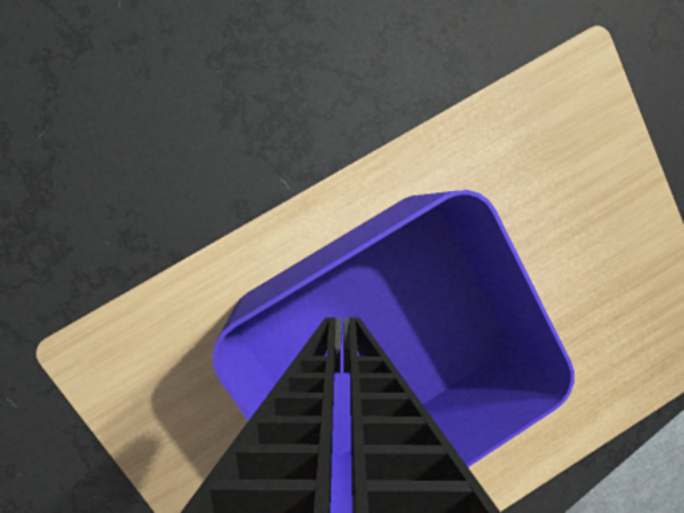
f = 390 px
**Okay, the bin at (424, 318) versus point (648, 422): which one's closer to the camera?**
the bin at (424, 318)

**Tell me the distance from the viewpoint to point (466, 132). Use inches.**
10.2 in

**Estimate how far point (648, 422) lies from the bin at (424, 318) in the physical scene. Use inches.**
8.3 in

**Tell me how far into the scene point (58, 398) sits, measured from the camera. Use inches.**
9.6 in

**distance from camera to point (360, 54)? Use inches.**
9.6 in

**In this picture, how far from the camera is point (597, 378)? Use inches.**
11.7 in

**Can you tell if point (490, 112) is more than 20 in away from the camera?**
no

**Not the pixel distance, the real one: how far is point (58, 398) from point (466, 132)? Use inches.**
12.3 in

